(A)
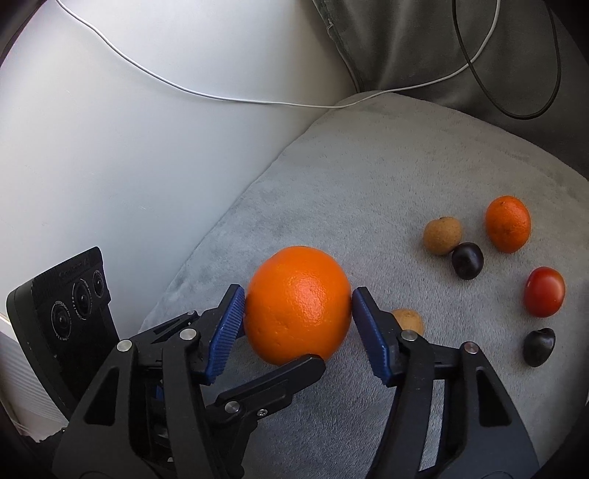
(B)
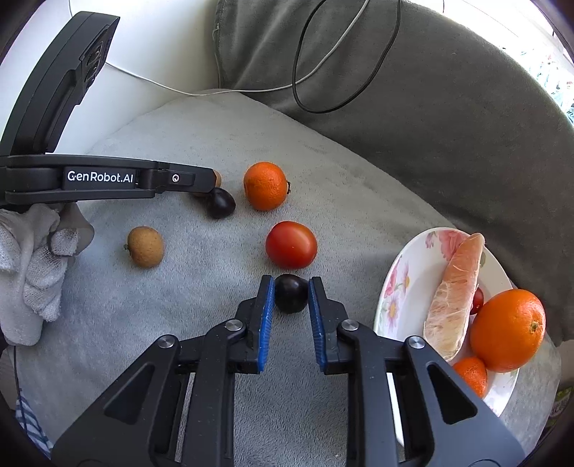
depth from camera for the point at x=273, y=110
26.2 centimetres.
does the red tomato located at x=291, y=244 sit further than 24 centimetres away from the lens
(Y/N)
N
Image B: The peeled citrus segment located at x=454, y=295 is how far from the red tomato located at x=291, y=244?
They're about 12.2 centimetres apart.
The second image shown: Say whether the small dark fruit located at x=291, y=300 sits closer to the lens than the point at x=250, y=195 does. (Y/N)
Y
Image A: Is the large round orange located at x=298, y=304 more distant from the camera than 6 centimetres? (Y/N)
Y
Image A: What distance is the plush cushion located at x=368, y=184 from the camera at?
Looks like 18.5 centimetres.
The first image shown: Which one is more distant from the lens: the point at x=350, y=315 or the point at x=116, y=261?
The point at x=116, y=261 lies farther out.
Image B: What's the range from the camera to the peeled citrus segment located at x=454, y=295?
I'd say 11.9 centimetres.
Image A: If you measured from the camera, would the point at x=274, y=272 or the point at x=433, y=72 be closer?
Pretty sure it's the point at x=274, y=272.
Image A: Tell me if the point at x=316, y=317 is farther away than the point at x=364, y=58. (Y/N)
N
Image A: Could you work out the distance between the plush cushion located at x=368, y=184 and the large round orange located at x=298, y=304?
12.6 centimetres
